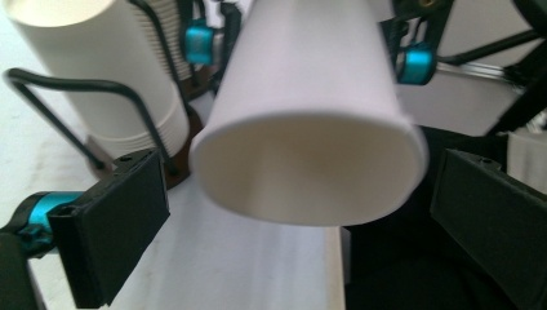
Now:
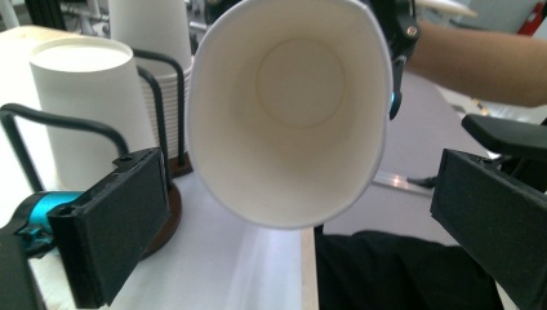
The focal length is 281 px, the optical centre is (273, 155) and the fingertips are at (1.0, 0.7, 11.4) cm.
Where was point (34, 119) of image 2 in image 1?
[46, 86]
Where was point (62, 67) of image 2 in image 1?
[48, 23]
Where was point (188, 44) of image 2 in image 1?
out of view
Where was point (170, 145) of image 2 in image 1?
[180, 67]
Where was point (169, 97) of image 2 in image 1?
[167, 17]
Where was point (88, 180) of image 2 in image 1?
[116, 133]
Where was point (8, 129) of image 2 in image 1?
[26, 95]
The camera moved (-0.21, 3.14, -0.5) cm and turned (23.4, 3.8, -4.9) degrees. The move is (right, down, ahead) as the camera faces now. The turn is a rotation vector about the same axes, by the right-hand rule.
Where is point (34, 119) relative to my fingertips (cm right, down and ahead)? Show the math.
In image 1: (46, 86)
Lens distortion: small
Corrected for the turn = (46, 86) rotated by (-23.4, -3.8, 4.9) degrees = (23, 181)
Disparity in y = 181 - 119 = 62 px
Pixels from centre = 181 - 155 = 26 px
Depth = (focal length * move down - pixels from centre * move ahead) / disparity = (281 * 3.14 - 26 * (-0.5)) / 62 = (882.34 - (-13)) / 62 = 895.34 / 62 = 14.4 cm
Right of the camera ≈ -12.4 cm
Down from the camera ≈ -1.8 cm
From the fingertips = (right, down, depth) - fingertips = (-12.4, -1.8, 14.4) - (1.0, 0.7, 11.4) = (-13.4, -2.5, 3.0) cm
Is that point where the fingertips would close? no
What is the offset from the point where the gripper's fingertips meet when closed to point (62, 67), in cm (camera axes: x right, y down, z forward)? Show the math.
In image 1: (48, 23)
Lens distortion: small
Corrected for the turn = (48, 23) rotated by (-23.4, -3.8, 4.9) degrees = (50, 125)
Disparity in y = 125 - 67 = 58 px
Pixels from centre = 125 - 155 = -30 px
Depth = (focal length * move down - pixels from centre * move ahead) / disparity = (281 * 3.14 - (-30) * (-0.5)) / 58 = (882.34 - 15) / 58 = 867.34 / 58 = 15.0 cm
Right of the camera = (x - centre x) * depth / focal length = (62 - 273) * 15.0 / 281 = -11.3 cm
Down from the camera = (y - centre y) * depth / focal length = (67 - 155) * 15.0 / 281 = -4.7 cm
From the fingertips = (right, down, depth) - fingertips = (-11.3, -4.7, 15.0) - (1.0, 0.7, 11.4) = (-12.3, -5.4, 3.6) cm
Is that point where the fingertips would close? no
